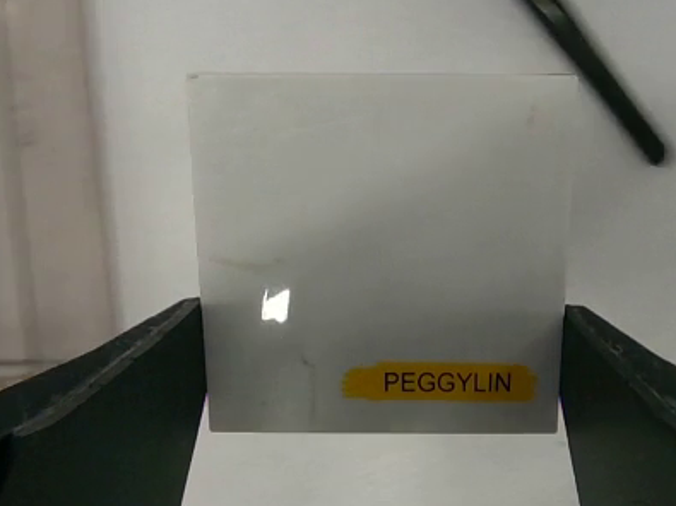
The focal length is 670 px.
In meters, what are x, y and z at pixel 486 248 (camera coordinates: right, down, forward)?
(0.029, -0.001, 0.127)

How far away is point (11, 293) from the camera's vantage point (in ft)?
1.129

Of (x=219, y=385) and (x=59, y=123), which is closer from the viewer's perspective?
(x=219, y=385)

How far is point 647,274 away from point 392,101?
0.634ft

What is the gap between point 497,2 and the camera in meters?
0.272

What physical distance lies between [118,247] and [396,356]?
0.227 meters

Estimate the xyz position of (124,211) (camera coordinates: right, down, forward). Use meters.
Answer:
(-0.099, -0.020, 0.326)

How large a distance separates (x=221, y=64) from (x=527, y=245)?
8.56 inches

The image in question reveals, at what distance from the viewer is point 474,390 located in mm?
133

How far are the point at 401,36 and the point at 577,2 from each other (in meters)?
0.075

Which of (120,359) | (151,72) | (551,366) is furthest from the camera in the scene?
(151,72)

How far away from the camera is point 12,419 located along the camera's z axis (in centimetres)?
8.7

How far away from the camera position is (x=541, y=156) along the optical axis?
120 mm

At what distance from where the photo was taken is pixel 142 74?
316mm

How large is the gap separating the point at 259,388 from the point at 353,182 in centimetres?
4.7

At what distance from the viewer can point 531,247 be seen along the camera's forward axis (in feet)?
0.411

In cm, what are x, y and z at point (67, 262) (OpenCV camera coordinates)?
(-12.8, 0.4, 33.4)

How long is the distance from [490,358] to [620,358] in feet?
0.106

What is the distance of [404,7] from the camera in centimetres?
28.2

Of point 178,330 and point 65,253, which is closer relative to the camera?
point 178,330

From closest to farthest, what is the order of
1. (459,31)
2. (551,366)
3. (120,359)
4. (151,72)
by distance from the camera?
1. (120,359)
2. (551,366)
3. (459,31)
4. (151,72)

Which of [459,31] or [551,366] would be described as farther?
[459,31]

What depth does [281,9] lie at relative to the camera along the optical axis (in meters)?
0.296
